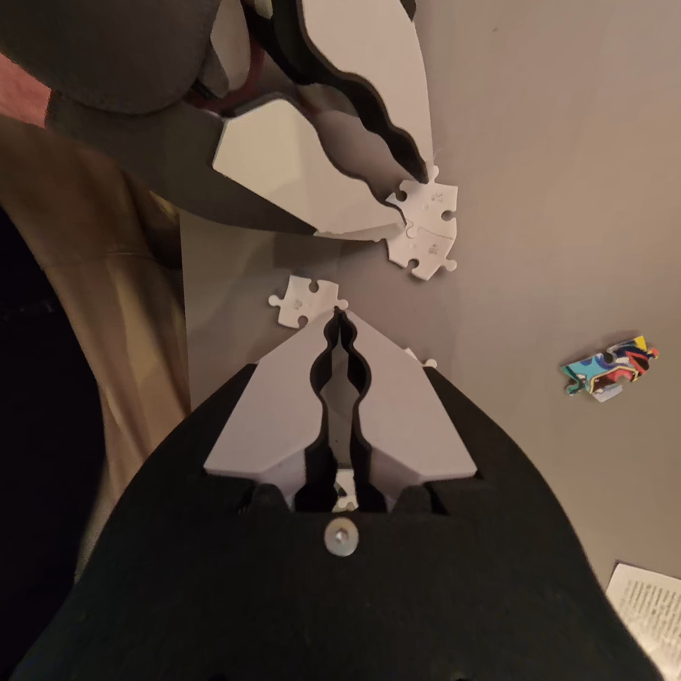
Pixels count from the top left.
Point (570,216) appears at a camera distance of 143 mm.
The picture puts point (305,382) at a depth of 88 mm.
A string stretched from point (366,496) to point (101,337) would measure 182 mm.
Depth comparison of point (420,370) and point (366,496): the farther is point (366,496).
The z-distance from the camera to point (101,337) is 171 mm.
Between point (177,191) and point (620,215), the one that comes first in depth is point (177,191).
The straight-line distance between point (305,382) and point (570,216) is 157 mm.
